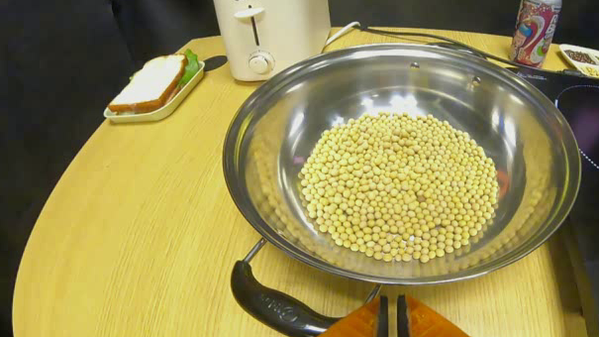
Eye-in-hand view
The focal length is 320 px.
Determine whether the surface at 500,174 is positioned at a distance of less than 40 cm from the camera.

yes

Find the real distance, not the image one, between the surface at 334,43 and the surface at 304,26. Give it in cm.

15.1 cm

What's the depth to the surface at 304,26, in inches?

14.4 in

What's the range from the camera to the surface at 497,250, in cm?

15.1 cm

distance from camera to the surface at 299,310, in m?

0.138 m

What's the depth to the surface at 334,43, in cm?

50.1 cm

